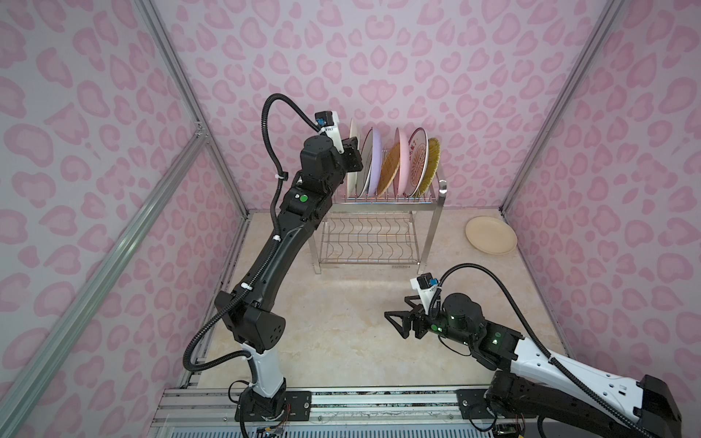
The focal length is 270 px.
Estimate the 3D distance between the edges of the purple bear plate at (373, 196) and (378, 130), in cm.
17.3
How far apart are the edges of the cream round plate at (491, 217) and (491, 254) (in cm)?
19.5
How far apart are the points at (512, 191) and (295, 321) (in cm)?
102.4
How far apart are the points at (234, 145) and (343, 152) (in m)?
0.602
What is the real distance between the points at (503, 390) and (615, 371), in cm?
36.5
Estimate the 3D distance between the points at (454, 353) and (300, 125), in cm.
85.5
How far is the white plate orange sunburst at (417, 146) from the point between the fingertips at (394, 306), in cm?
47.2
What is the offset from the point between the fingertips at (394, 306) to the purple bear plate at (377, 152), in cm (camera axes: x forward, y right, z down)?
-3.5, -4.9, -40.5
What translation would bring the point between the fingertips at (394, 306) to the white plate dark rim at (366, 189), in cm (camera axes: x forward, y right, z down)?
0.6, -7.7, -31.5
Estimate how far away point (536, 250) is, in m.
1.061
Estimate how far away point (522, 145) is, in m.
1.028
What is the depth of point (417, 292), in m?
0.656
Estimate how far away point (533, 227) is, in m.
1.077
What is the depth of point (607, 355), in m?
0.766
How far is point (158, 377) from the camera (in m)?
0.754
